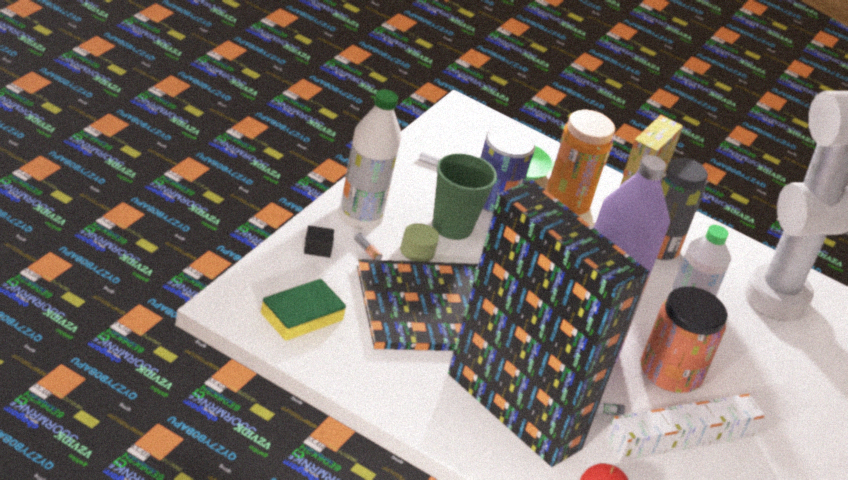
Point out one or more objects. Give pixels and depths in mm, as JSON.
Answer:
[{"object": "can", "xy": [507, 159], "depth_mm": 2200}, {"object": "bottle", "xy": [705, 261], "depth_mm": 2118}]

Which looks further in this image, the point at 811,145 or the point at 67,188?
the point at 811,145

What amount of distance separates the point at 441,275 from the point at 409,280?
0.049 meters

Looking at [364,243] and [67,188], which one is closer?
[364,243]

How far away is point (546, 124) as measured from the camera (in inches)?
150.52

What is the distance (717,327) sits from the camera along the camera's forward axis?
1972 mm

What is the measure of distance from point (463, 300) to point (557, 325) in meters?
0.301

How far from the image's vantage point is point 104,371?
287.8 centimetres

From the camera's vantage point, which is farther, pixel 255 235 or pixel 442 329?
pixel 255 235

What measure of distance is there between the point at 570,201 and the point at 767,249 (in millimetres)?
315

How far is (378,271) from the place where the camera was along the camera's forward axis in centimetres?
209.1

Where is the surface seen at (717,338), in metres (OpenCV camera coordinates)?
(0.376, 0.126, 1.983)

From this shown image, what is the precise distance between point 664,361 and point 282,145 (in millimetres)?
1697

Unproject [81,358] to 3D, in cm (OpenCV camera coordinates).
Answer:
(-64.0, 22.1, 289.2)

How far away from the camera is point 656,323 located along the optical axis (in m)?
2.013

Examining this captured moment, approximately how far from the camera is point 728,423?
77.00 inches

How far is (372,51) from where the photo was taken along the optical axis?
392.6 centimetres

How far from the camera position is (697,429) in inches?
76.26
